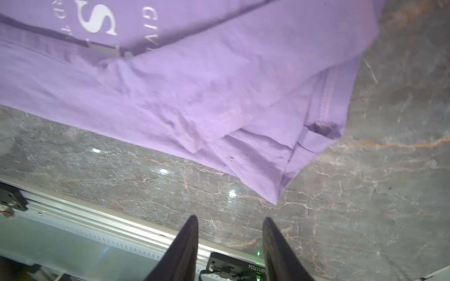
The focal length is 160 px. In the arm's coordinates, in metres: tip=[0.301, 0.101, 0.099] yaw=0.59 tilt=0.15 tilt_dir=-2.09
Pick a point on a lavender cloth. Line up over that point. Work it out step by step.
Lavender cloth: pixel (219, 83)
Spot straight below the gripper: (240, 143)
Offset right in the picture ≈ -0.021 m
Offset up in the picture ≈ 0.059 m
Picture right, in the arm's axes = (cos(yaw), sin(yaw)) = (cos(0.59), sin(0.59)) = (0.831, 0.556)
Picture up, in the arm's axes = (-sin(yaw), cos(yaw)) = (-0.556, 0.831)
Move = offset right × picture right + offset up × picture up = -0.021 × (0.831, 0.556) + 0.059 × (-0.556, 0.831) = (-0.050, 0.037) m
New position = tip + move = (0.301, 0.101) + (-0.050, 0.037) = (0.251, 0.138) m
Distance to move = √((-0.050)² + 0.037²) = 0.062 m
Lined up before the move (within 0.02 m)? 0.062 ≥ 0.02, so no
